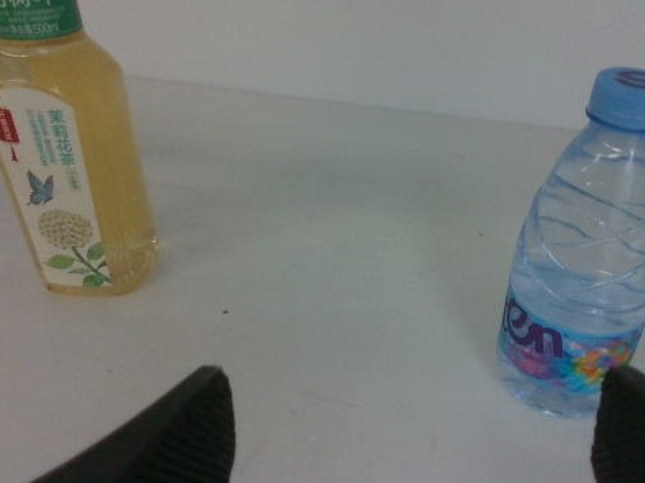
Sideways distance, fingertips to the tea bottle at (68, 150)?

Left by 163 millimetres

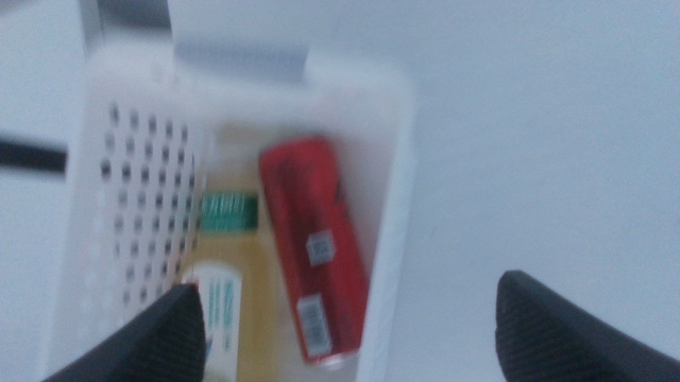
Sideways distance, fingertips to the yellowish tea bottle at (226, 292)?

Left by 80 millimetres

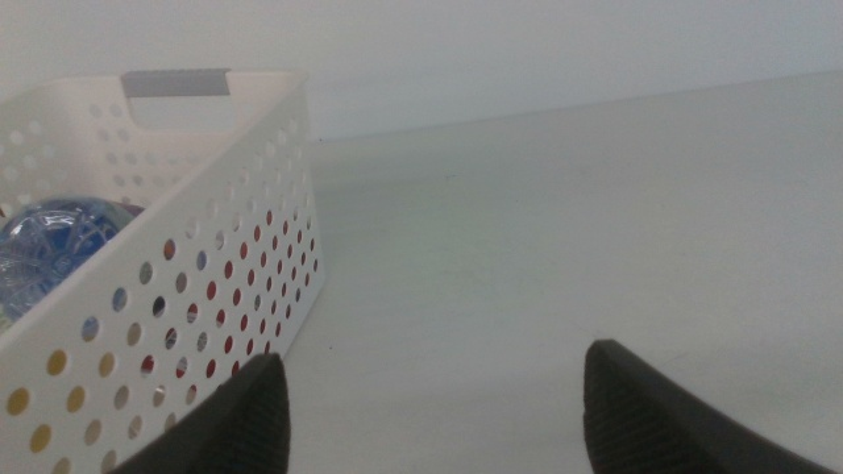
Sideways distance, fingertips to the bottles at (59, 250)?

Left by 177 millimetres

